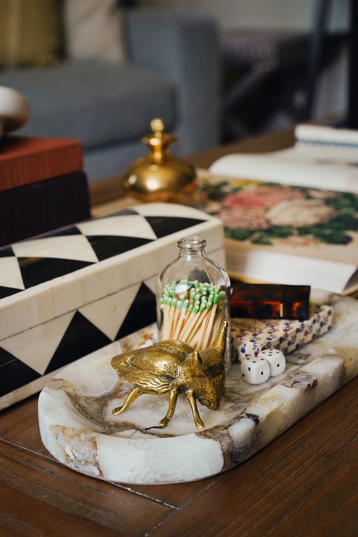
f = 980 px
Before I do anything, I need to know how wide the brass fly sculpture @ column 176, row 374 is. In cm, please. Roughly 5.2 cm.
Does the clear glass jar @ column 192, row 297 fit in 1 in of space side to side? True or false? False
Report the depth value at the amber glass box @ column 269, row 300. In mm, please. Maybe 710 mm.
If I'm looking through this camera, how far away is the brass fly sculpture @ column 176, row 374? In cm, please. 60.9 cm, roughly.
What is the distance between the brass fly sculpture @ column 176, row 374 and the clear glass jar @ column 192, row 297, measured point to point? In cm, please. roughly 7.0 cm
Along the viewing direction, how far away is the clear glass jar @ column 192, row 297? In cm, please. 66.0 cm, roughly.
